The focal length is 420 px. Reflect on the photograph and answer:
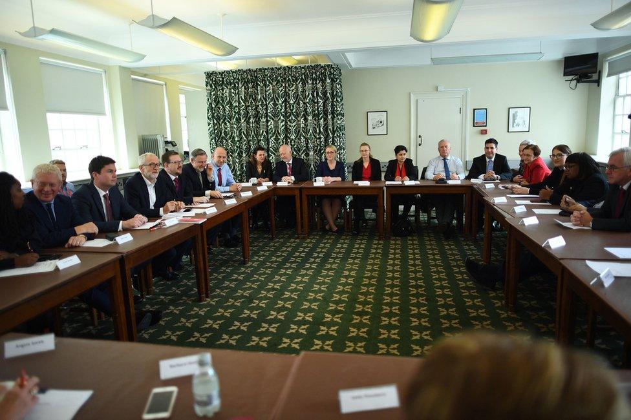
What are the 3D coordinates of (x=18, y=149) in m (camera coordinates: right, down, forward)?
(-3.69, -0.75, 5.23)

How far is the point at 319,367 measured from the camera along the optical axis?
1279mm

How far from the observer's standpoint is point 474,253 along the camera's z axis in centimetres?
496

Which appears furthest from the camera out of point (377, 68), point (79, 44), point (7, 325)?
point (377, 68)

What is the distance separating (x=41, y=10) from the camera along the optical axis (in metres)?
4.91

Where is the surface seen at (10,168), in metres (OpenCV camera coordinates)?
(-3.78, -0.52, 5.23)

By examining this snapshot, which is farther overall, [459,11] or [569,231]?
[459,11]

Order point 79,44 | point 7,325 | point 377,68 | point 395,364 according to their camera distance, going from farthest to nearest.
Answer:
point 377,68 → point 79,44 → point 7,325 → point 395,364

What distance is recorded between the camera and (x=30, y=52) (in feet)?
17.6

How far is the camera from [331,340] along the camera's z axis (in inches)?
115

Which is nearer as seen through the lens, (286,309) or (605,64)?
(286,309)

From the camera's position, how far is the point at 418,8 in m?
4.11

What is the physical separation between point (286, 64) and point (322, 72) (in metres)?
1.16

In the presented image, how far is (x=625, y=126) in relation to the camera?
6.82 m

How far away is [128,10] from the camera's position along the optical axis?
5199 millimetres

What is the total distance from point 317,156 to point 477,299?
15.7 ft

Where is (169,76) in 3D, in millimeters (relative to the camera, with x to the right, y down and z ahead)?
(-2931, -2684, 8484)

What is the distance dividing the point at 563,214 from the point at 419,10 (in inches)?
92.3

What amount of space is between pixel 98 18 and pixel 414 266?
16.4 ft

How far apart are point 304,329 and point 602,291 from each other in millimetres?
1934

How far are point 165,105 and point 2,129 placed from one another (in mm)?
3610

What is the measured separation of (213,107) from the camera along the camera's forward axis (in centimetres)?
796

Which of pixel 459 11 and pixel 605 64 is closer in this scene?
pixel 459 11
